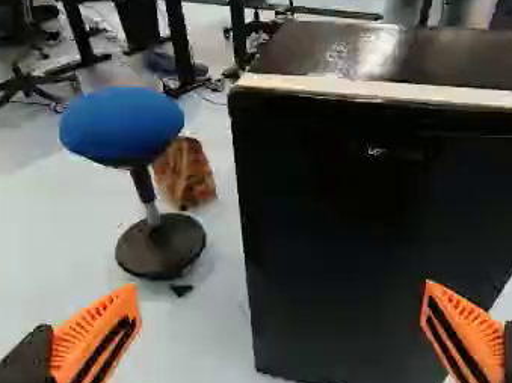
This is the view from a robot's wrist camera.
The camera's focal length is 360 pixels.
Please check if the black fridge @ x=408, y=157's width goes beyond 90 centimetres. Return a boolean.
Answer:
false
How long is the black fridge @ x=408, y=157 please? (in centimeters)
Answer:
88.5 centimetres
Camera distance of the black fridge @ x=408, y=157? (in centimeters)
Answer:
48.1 centimetres
